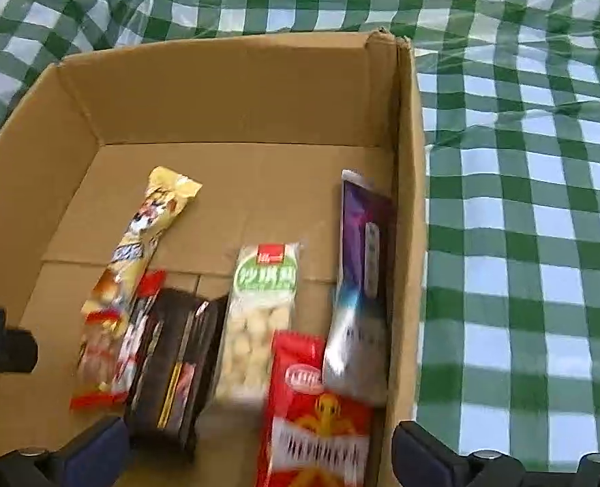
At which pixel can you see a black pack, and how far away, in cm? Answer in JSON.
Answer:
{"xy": [174, 365], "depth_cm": 28.2}

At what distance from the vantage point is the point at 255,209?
1.209ft

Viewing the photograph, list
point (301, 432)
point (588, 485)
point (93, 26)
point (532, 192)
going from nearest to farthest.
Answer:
point (588, 485) → point (301, 432) → point (532, 192) → point (93, 26)

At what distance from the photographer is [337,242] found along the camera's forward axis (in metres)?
0.341

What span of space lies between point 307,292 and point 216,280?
0.062 metres

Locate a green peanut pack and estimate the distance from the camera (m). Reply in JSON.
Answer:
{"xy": [259, 321], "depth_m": 0.281}

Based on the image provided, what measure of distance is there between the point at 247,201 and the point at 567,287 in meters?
0.241

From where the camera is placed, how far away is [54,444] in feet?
0.894

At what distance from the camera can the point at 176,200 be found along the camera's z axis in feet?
1.105

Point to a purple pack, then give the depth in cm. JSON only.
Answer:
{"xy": [361, 287], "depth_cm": 28.8}

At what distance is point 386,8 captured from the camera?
0.530 m

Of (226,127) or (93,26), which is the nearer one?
(226,127)

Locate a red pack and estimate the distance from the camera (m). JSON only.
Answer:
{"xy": [310, 464], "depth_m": 0.232}

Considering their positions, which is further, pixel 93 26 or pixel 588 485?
pixel 93 26

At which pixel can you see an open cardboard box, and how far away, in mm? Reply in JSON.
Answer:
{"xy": [409, 232], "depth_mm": 225}

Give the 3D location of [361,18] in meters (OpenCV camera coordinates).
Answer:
(0.072, -0.256, 0.536)

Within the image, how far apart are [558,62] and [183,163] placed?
1.315ft

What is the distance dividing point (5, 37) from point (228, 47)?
244mm

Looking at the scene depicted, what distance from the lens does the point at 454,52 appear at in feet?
1.612

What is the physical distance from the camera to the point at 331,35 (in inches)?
13.00

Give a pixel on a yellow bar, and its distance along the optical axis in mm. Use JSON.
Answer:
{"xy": [143, 246], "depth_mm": 332}

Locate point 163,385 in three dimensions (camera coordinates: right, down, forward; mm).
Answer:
(-77, 80, 274)

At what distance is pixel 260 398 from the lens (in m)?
0.253
